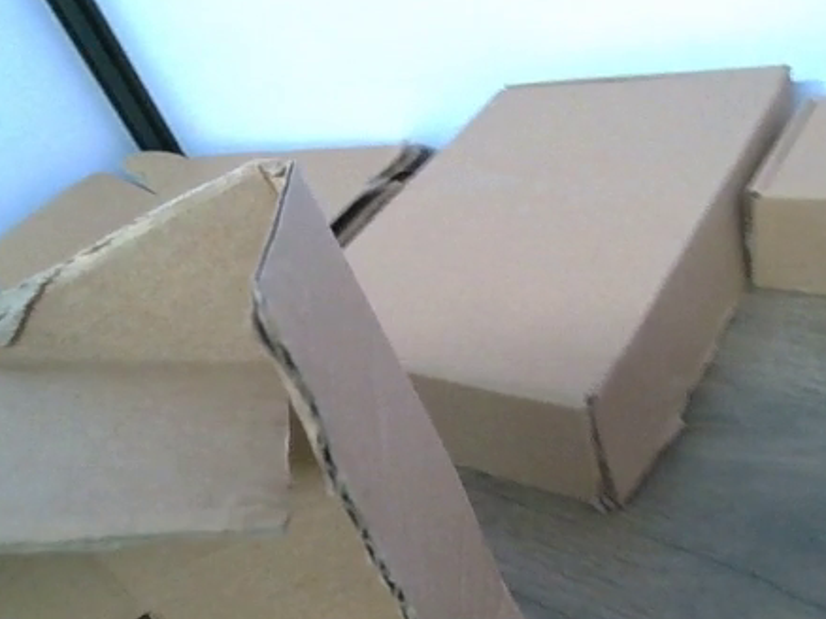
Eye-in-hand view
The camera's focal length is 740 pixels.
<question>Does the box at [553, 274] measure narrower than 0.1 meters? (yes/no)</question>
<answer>no</answer>
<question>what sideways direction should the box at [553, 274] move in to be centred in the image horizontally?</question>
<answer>left</answer>
